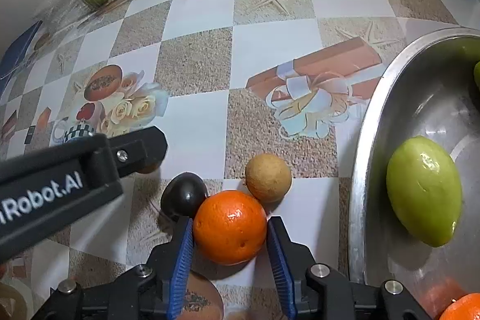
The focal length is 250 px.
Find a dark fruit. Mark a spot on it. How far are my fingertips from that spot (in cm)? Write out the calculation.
Where the fingertips would meet: at (229, 228), depth ≈ 12.9 cm
Dark fruit: at (186, 191), depth ≈ 12.9 cm
Forward = object depth - fingertip depth = 12.9 - 12.9 = 0.0 cm
Right of the fingertips ≈ -2.2 cm
Down from the fingertips ≈ -2.0 cm
Total distance = sqrt(forward^2 + right^2 + down^2) = sqrt(0.0^2 + (-2.2)^2 + (-2.0)^2) = 3.0 cm
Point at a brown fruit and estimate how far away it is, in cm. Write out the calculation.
Pixel: (268, 177)
Edges: (268, 153), (268, 202)
Size in pixels = 202 - 153 = 49 px
Actual size ≈ 2.4 cm
Depth = focal length * actual size / size in pixels = 250 * 2.4 / 49 = 12.2 cm
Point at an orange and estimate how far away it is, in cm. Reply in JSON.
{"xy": [229, 226], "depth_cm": 10.8}
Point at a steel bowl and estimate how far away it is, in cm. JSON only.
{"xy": [426, 94], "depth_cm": 11.3}
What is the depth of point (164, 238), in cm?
14.9
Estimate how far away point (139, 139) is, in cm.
11.0
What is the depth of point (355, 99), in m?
0.136
